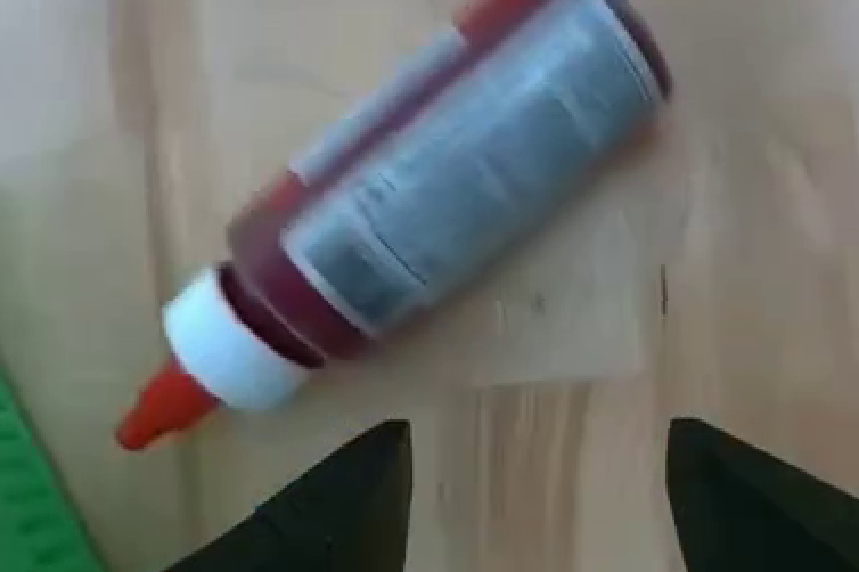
After releasing the white cap located at <228, 358>, which way in the camera image should the wrist move to get to the red bottle located at <465, 149>, left or right? right
After turning the image a quarter turn counterclockwise, would the red bottle located at <465, 149> sit below or above the white cap located at <228, 358>? above
